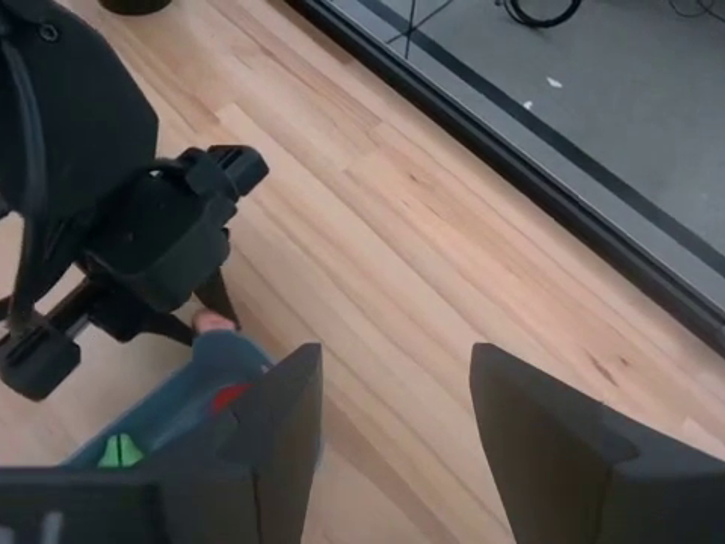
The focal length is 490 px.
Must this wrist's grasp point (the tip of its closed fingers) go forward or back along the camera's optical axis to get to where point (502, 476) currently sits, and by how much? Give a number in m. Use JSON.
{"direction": "back", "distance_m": 0.020}

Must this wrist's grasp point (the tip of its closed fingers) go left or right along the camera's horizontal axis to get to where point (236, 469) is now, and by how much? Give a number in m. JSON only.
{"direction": "left", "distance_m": 0.024}

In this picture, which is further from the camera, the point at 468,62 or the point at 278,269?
the point at 468,62

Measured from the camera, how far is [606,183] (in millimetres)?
1593

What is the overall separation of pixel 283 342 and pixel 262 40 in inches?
12.86

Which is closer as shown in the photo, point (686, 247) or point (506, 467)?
point (506, 467)

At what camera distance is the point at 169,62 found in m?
0.470

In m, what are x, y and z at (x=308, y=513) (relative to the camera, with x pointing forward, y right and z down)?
(0.299, -0.033, 0.148)

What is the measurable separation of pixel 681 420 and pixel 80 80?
417mm

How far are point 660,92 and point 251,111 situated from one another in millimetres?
1906

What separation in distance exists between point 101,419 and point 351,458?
16.3cm

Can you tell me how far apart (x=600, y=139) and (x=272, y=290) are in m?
1.649

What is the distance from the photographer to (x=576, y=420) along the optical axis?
0.069 metres

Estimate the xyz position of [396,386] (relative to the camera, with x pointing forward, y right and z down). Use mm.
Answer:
(343, 24, 80)

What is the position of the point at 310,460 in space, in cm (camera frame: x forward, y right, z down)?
(8.9, -1.0, 3.4)

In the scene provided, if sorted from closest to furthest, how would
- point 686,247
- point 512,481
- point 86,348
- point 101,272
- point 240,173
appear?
point 512,481, point 101,272, point 240,173, point 86,348, point 686,247

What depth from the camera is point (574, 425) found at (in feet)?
0.223

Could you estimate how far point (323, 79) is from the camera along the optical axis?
0.481m

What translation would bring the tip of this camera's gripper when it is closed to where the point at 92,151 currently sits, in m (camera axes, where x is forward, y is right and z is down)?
(0.065, -0.106, -0.062)

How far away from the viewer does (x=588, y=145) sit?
5.457 feet

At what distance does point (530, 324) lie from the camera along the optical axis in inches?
14.88

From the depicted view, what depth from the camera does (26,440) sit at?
0.984 feet

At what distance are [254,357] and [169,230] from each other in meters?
0.113

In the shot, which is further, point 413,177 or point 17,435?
point 413,177

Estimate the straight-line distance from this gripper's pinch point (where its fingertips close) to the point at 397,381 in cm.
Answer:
24.3

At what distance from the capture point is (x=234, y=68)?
0.474 m

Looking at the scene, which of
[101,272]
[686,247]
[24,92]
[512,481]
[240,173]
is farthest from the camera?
[686,247]
